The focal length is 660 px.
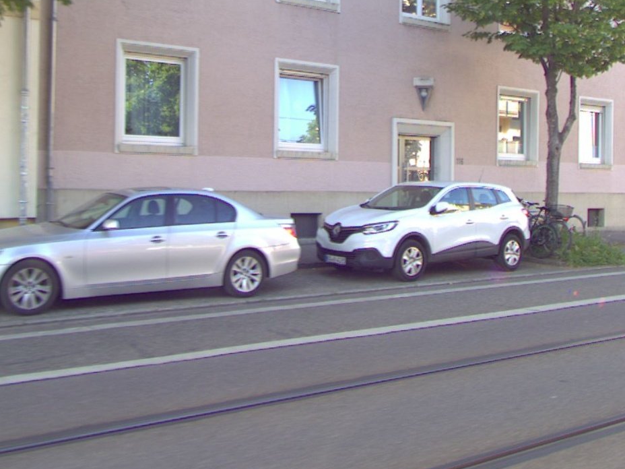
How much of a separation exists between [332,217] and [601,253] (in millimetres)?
6346

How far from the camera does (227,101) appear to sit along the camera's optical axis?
13.1m

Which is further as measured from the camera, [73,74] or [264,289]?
[73,74]

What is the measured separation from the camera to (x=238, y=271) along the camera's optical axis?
9220 mm

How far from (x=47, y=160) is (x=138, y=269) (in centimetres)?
379

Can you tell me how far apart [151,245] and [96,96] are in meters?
4.39

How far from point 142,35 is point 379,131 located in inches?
235

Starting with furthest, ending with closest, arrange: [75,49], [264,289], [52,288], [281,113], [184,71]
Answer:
[281,113], [184,71], [75,49], [264,289], [52,288]

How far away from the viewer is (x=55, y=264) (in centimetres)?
780

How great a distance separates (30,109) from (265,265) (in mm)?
4873

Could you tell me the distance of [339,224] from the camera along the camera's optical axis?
36.2 feet

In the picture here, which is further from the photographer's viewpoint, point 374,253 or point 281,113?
point 281,113

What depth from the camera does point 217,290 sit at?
9117 millimetres

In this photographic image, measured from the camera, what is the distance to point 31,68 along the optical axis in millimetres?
10667

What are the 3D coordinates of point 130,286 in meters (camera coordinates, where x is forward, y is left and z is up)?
(9.06, 2.52, -0.69)

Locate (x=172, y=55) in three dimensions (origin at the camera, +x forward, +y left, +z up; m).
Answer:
(12.55, 2.73, 3.35)

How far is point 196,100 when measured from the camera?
12665 millimetres

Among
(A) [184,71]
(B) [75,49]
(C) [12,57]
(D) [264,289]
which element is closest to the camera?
(D) [264,289]

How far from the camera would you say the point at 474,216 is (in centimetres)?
1202

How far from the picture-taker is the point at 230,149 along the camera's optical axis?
43.2 ft

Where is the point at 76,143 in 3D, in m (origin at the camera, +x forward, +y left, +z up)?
(11.39, 4.20, 1.53)

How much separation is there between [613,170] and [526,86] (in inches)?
181
